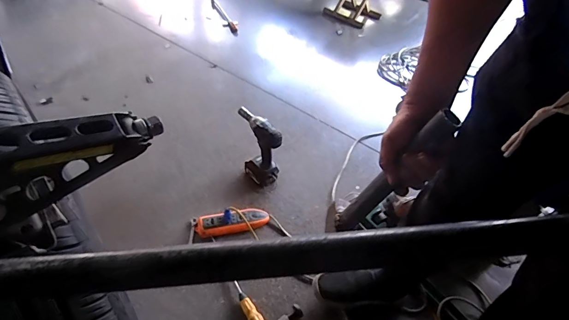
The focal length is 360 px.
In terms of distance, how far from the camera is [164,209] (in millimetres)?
1205

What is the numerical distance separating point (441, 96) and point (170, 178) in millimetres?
1012

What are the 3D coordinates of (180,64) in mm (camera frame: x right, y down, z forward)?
(-525, -484, 1822)

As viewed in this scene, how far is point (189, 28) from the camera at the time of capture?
220.2 cm

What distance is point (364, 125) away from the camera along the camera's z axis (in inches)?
93.55

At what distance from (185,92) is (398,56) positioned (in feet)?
4.02

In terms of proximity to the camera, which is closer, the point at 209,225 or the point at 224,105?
the point at 209,225

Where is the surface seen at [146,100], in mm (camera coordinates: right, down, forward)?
(-626, -271, 1633)

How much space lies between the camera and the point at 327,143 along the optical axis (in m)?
1.50

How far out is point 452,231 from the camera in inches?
39.56

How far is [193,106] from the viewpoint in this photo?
1642 mm

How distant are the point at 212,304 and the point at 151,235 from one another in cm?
31.7

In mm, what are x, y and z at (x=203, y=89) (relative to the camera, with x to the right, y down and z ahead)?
(-391, -340, 1730)

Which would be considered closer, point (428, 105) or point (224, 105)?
point (428, 105)

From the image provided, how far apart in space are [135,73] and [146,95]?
0.469 ft

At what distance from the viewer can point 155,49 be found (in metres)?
1.88

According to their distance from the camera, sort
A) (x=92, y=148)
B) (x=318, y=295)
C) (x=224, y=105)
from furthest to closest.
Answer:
(x=224, y=105) → (x=318, y=295) → (x=92, y=148)

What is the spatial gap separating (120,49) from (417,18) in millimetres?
2036

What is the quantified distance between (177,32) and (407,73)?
53.48 inches

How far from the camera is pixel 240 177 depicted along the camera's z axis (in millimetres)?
1330

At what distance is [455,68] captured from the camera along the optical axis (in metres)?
0.48

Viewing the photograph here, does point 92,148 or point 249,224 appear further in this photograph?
point 249,224

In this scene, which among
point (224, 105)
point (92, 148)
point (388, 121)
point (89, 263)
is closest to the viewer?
point (89, 263)
